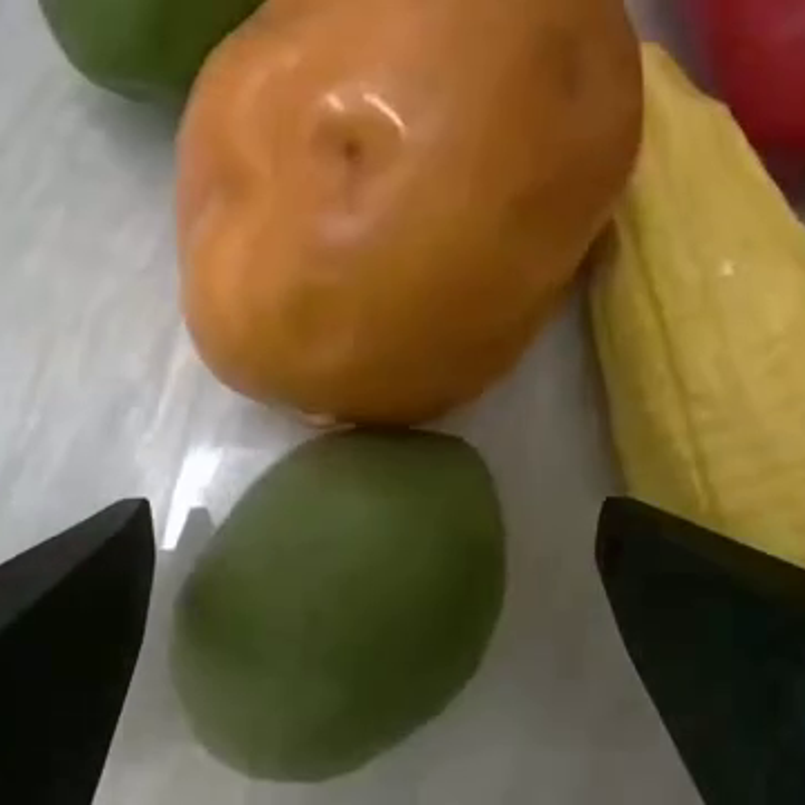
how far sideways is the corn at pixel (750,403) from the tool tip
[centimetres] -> right: 5.2 centimetres
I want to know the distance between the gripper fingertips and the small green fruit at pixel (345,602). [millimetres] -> about 19 millimetres
